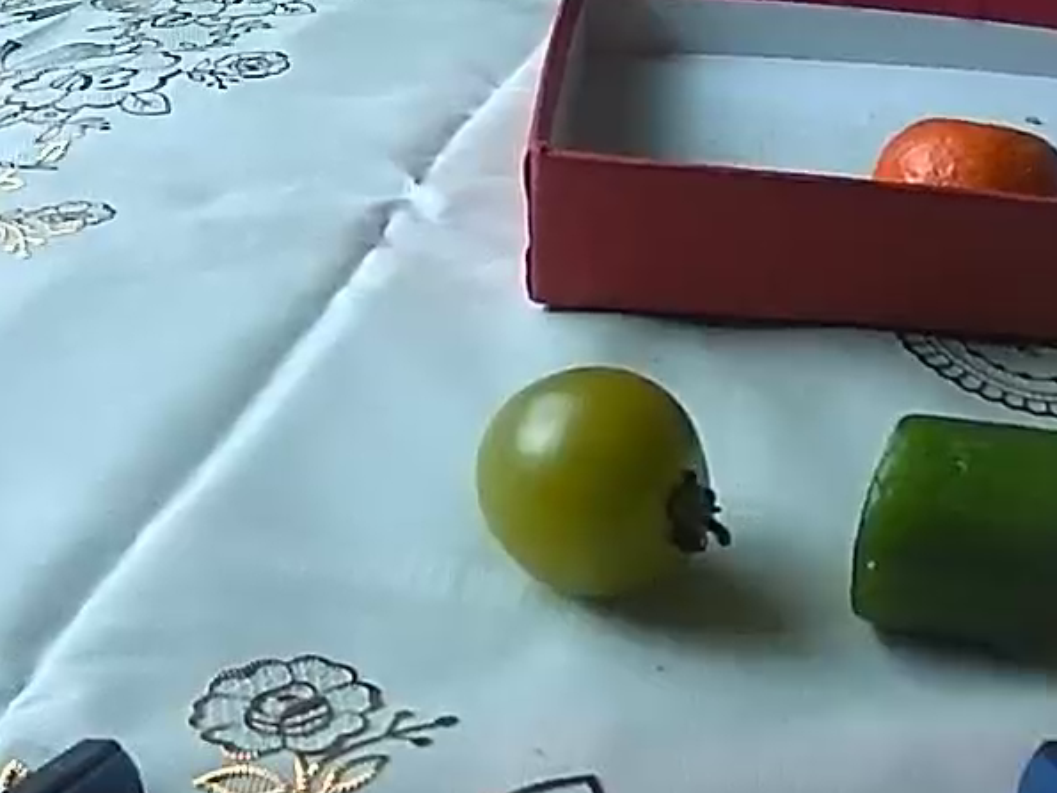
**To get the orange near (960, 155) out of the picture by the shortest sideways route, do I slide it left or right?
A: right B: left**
A: right

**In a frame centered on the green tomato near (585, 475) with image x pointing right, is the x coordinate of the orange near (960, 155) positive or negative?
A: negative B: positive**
B: positive

